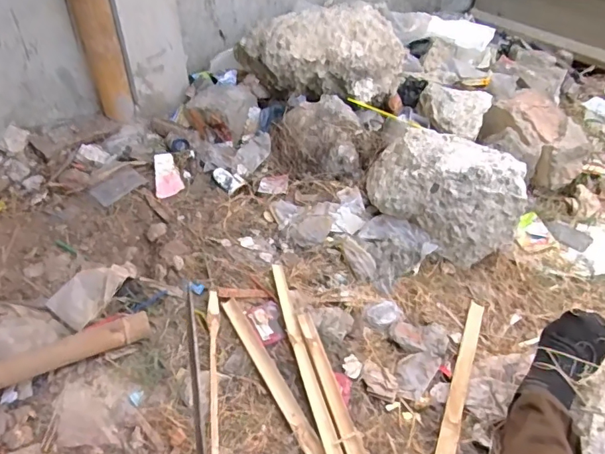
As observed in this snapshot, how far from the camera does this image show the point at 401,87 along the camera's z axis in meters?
1.401

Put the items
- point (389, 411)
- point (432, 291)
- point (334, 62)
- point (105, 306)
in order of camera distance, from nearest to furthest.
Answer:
point (389, 411)
point (105, 306)
point (432, 291)
point (334, 62)

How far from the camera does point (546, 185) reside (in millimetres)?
1176

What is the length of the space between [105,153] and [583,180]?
4.068 feet

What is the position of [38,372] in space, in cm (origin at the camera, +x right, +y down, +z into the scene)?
(-46.3, 25.4, 84.0)

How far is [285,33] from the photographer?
129.0 cm

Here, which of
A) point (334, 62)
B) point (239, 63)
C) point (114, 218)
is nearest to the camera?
point (114, 218)

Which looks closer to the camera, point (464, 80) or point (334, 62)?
point (334, 62)

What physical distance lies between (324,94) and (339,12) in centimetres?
22.5

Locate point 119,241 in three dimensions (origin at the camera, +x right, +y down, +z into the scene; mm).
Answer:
(-423, 35, 1110)

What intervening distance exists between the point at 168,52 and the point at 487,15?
1254mm

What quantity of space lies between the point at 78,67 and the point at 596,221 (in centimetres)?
139.2

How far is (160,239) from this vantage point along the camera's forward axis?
109.7cm

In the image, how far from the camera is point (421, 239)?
1.045 meters

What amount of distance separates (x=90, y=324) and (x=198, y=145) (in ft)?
1.979

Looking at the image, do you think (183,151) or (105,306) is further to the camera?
(183,151)

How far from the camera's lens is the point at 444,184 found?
0.989 meters

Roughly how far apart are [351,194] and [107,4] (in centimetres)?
76.9

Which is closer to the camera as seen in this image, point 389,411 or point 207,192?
point 389,411

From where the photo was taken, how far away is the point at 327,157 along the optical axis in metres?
1.207

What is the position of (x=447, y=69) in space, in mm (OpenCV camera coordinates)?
(457, -496, 1511)

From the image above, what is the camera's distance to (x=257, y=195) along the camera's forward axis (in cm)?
120.4

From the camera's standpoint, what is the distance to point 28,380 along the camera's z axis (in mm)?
833
